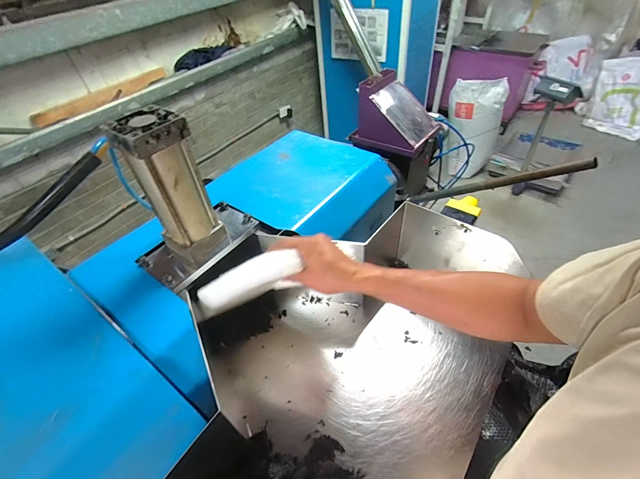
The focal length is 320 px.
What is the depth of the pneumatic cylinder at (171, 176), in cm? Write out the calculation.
Opposite edges: (125, 115), (208, 260)
True span ≈ 30.1 cm
Apparent span = √((208 - 125)² + (260 - 115)²) = 167 px
Distance = focal length × true span / apparent span = 320 × 30.1 / 167 = 57.7 cm
